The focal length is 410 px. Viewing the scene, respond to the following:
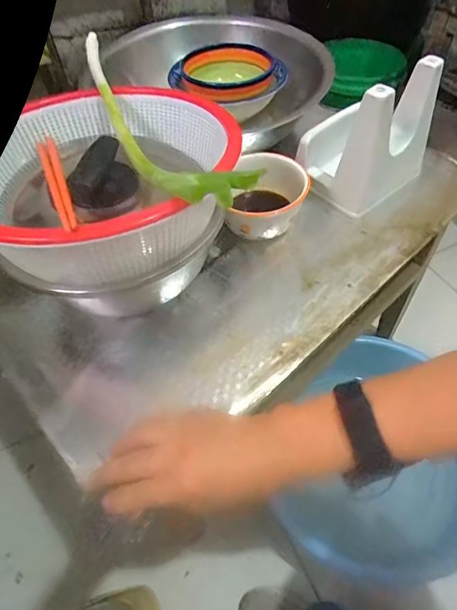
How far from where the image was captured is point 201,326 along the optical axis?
16.92 inches

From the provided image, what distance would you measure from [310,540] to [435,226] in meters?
0.444

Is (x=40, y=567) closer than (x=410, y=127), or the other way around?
(x=410, y=127)

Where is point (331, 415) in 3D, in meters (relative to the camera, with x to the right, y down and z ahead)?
(0.076, 0.081, 0.302)

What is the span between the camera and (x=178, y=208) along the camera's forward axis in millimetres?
298

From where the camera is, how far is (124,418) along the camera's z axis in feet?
1.257

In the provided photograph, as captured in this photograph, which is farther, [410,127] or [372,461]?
[410,127]

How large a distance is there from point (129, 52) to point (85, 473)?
61.0 cm

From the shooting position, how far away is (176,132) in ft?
1.494

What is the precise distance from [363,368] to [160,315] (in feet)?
1.480

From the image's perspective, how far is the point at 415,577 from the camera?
525 mm

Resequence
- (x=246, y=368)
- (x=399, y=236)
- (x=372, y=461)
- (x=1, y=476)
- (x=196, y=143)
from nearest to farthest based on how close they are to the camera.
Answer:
(x=372, y=461)
(x=246, y=368)
(x=196, y=143)
(x=399, y=236)
(x=1, y=476)

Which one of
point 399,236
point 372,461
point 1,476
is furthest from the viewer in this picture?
point 1,476

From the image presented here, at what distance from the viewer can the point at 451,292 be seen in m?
0.920

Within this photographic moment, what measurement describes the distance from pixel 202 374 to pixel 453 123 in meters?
1.095

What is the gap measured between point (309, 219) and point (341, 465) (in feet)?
1.032

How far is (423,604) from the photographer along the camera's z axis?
20.06 inches

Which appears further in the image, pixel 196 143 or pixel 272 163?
pixel 272 163

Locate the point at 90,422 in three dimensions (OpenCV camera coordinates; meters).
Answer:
(-0.129, 0.110, 0.383)

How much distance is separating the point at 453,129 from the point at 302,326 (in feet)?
3.286

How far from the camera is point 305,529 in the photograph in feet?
1.860

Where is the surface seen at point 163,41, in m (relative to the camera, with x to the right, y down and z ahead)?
(-0.104, -0.424, 0.661)

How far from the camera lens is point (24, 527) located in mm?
699
